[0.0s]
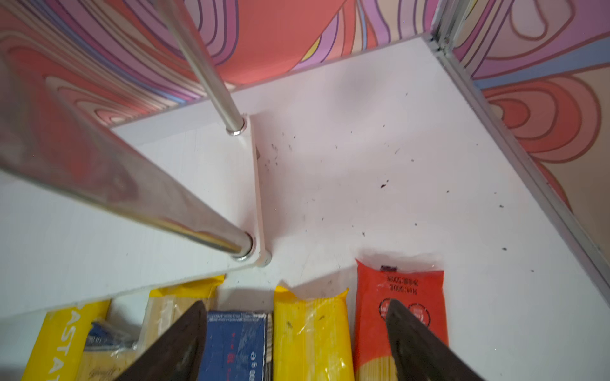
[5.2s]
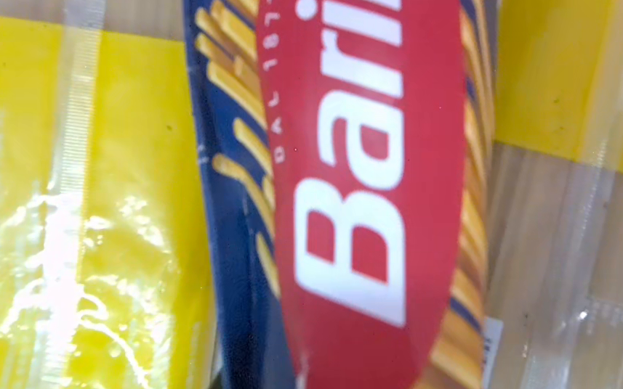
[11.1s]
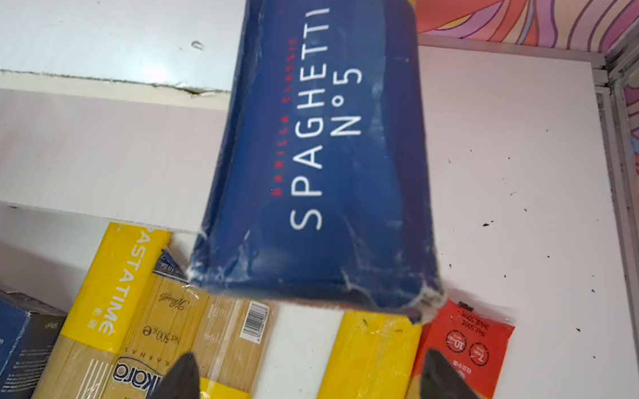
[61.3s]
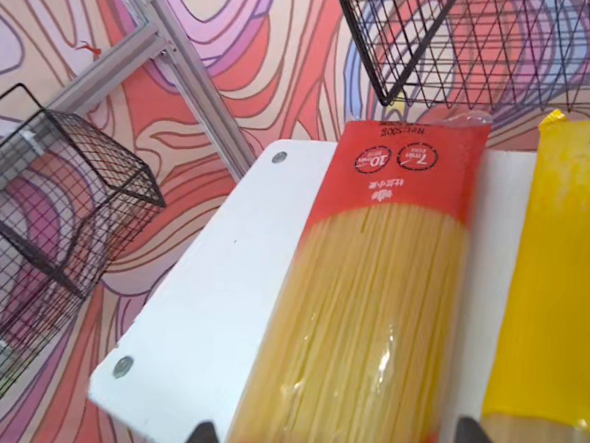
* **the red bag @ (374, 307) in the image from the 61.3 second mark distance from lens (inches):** 7.7
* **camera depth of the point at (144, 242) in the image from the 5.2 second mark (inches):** 6.3
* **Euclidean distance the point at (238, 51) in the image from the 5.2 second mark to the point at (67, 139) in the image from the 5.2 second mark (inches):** 4.2
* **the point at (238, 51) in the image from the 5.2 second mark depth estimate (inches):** 2.6
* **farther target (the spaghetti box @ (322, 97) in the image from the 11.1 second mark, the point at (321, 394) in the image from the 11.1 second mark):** point at (321, 394) in the image from the 11.1 second mark
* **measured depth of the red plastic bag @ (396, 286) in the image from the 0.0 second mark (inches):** 8.5
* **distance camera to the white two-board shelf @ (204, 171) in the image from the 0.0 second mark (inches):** 10.9
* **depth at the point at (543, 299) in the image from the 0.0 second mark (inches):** 8.3
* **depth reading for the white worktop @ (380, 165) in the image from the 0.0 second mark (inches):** 12.0
